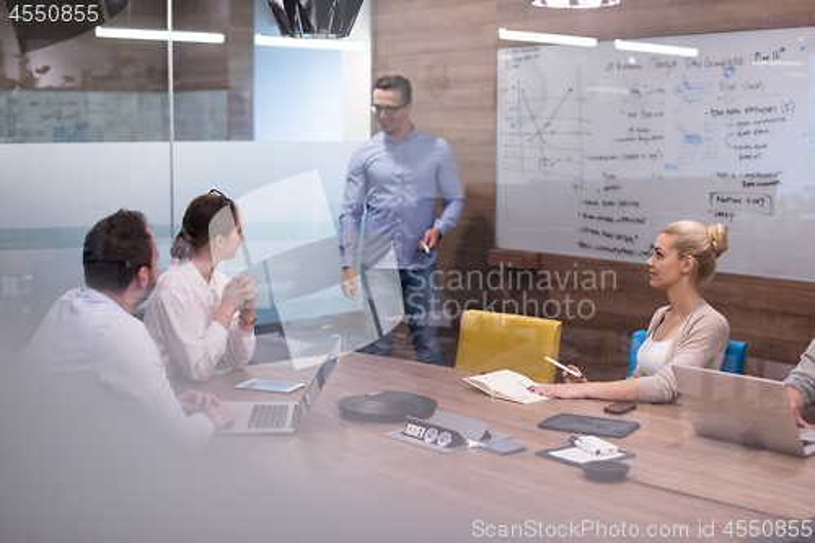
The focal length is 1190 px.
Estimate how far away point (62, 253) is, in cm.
286.0
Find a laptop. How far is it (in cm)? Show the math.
Position in the image: (279, 408)
Opposite edges: (219, 432), (336, 364)
Size in the image = √((336 - 219)² + (432 - 364)²) = 135 px
Actual size ≈ 36.0 cm
Distance from the camera = focal length × actual size / size in the image = 1190 × 36.0 / 135 = 317.3 cm
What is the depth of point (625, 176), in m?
5.981
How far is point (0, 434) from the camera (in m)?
2.680
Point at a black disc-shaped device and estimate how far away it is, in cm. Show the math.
Position in the image: (387, 406)
Opposite edges: (339, 406), (436, 405)
Size in the image = √((436 - 339)² + (406 - 405)²) = 97 px
Actual size ≈ 30.0 cm
Distance from the camera = focal length × actual size / size in the image = 1190 × 30.0 / 97 = 368.0 cm
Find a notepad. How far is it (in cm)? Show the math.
Position in the image: (506, 385)
Opposite edges: (465, 377), (546, 398)
Size in the image = √((546 - 465)² + (398 - 377)²) = 84 px
Actual size ≈ 28.7 cm
Distance from the camera = focal length × actual size / size in the image = 1190 × 28.7 / 84 = 406.6 cm
